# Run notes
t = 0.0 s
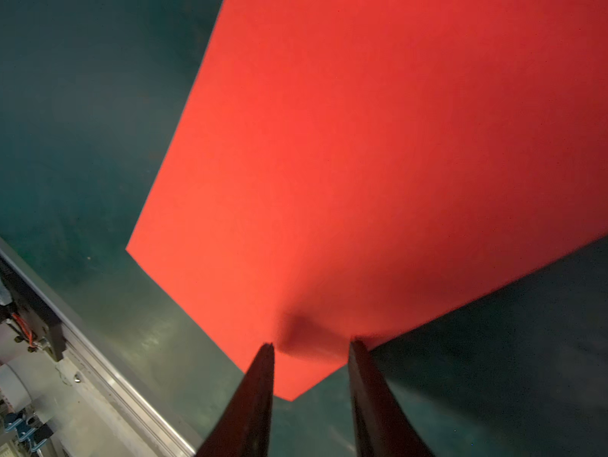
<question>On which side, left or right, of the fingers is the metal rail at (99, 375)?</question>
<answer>Going by the photo, left.</answer>
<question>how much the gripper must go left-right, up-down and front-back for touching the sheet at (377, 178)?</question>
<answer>I'd say 19mm to the right, 64mm up and 4mm forward.</answer>
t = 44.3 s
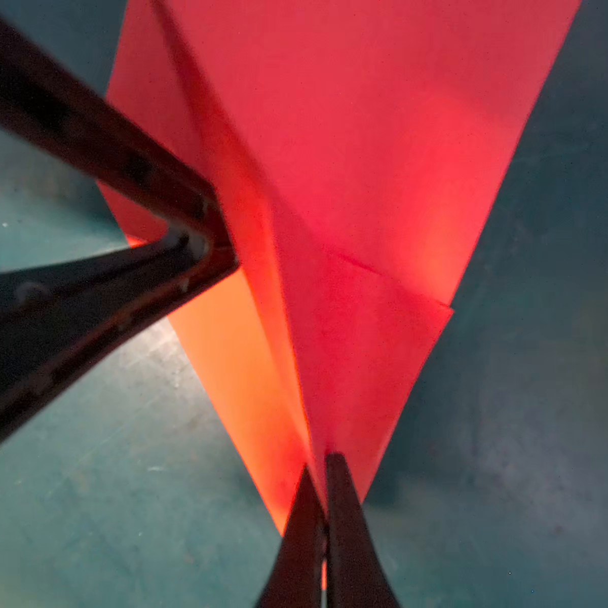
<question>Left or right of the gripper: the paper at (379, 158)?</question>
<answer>Looks like right.</answer>
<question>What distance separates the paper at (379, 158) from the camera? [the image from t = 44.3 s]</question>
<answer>Around 84mm.</answer>
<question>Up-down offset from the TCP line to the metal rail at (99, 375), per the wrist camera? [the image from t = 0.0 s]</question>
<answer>That's 162mm down, gripper frame.</answer>
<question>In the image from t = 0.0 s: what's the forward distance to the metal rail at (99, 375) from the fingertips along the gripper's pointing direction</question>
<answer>Around 101mm to go.</answer>
